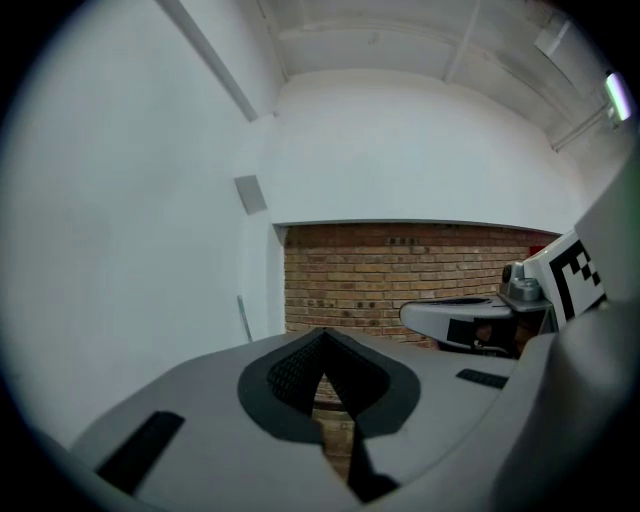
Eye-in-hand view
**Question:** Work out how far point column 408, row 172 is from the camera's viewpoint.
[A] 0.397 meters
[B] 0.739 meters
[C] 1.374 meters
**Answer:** [B]

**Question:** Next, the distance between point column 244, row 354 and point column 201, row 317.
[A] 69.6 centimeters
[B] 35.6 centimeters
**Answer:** [A]

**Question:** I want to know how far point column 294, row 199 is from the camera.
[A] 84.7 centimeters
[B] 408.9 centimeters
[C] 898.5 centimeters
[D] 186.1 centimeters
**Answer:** [A]

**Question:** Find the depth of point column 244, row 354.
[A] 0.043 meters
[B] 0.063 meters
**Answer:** [B]

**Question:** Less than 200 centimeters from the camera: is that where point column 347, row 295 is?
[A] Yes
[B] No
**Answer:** [A]

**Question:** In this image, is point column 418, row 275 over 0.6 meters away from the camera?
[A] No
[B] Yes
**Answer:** [B]

